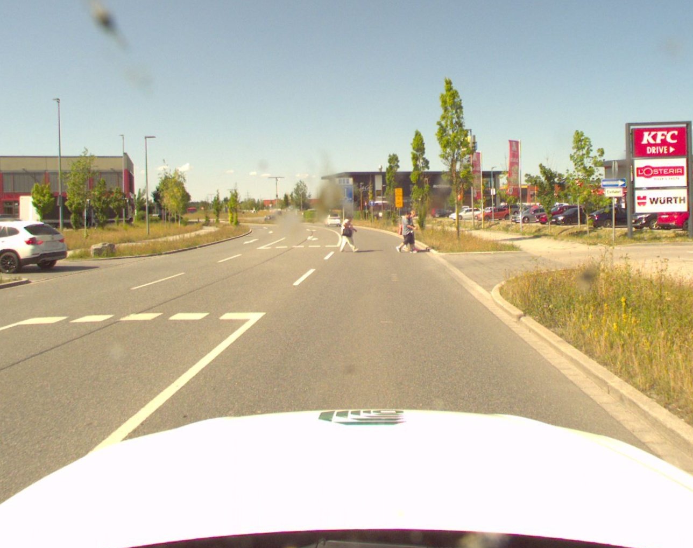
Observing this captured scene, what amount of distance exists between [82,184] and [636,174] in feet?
94.8

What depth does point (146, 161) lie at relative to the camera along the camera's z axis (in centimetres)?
3604

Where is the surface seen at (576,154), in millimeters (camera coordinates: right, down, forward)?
(12723, -6541, 27996)

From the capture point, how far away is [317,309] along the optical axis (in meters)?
8.43

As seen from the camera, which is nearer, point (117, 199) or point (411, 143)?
point (411, 143)

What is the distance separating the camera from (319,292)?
33.1ft

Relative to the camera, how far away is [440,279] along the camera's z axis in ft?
38.5

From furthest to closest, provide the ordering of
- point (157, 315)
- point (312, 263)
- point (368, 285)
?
point (312, 263), point (368, 285), point (157, 315)

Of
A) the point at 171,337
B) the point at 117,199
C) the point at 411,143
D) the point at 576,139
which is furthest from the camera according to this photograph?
the point at 117,199

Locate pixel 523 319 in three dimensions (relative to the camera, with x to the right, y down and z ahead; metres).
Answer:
(2.35, 0.57, 6.97)

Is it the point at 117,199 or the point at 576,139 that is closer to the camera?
the point at 576,139

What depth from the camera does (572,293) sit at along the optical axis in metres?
7.21

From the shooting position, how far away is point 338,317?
769 cm

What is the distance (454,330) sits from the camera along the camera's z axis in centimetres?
679

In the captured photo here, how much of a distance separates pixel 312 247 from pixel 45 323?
15.4 meters

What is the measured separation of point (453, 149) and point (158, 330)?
56.9ft

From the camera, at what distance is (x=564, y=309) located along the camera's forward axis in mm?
6756

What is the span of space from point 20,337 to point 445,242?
16.4 m

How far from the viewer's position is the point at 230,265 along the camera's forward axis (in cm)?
1613

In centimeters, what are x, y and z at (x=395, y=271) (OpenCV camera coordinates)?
(129, -11, 1367)

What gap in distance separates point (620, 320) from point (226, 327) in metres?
4.77

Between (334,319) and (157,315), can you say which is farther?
(157,315)

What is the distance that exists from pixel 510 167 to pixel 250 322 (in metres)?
32.4
